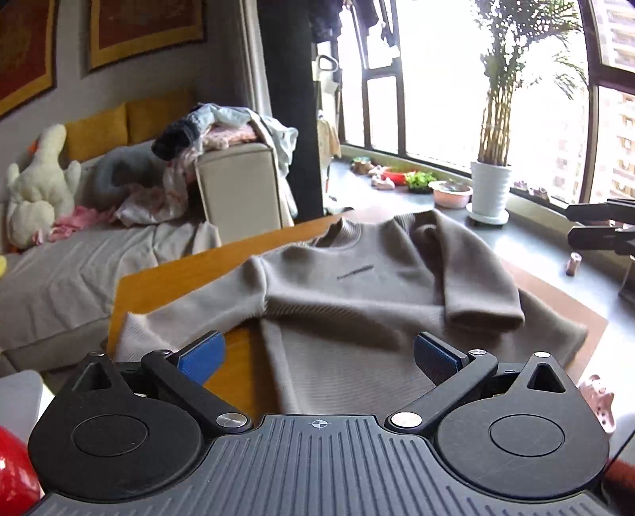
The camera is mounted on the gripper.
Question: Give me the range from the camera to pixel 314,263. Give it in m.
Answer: It's roughly 0.407m from the lens.

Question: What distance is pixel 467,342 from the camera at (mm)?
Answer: 277mm.

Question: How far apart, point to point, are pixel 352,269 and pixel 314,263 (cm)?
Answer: Just about 5.3cm.

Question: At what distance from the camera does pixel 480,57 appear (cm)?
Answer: Roughly 140.8cm from the viewpoint.

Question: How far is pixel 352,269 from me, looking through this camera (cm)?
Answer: Somewhere near 40.3cm.

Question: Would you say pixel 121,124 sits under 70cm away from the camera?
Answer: no

